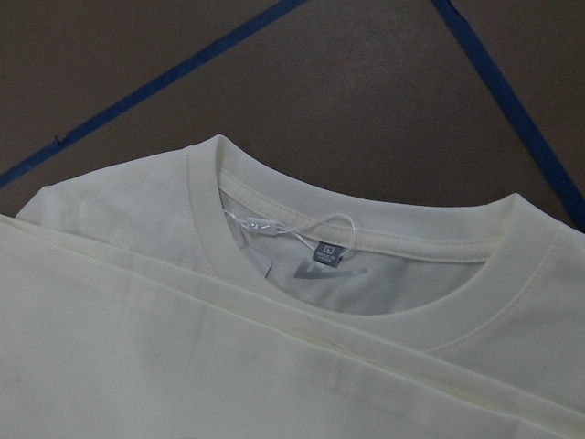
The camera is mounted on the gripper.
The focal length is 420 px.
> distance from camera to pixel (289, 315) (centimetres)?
Around 23.1 centimetres
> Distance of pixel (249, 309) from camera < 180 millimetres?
No
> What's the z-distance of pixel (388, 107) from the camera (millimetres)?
Around 238 millimetres
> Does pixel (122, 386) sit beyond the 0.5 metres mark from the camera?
No
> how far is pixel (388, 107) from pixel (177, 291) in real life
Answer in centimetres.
Around 16.2 centimetres
